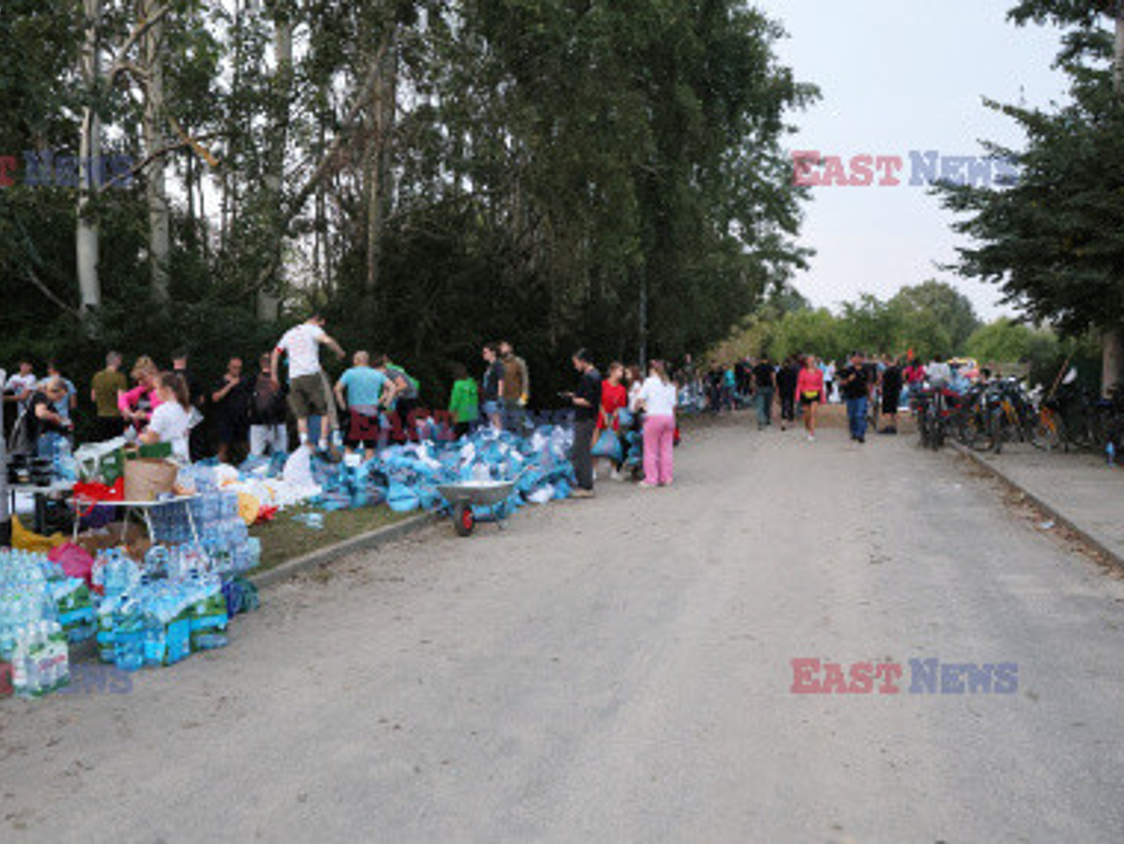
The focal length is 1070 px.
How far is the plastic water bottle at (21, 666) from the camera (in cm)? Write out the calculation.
Edge pixels: (21, 629), (20, 694)
Real span ≈ 36.4 cm
Span in the image = sqrt((21 - 20)^2 + (694 - 629)^2) = 65 px
Depth = focal length * real span / span in the image = 1070 * 36.4 / 65 = 599.2 cm
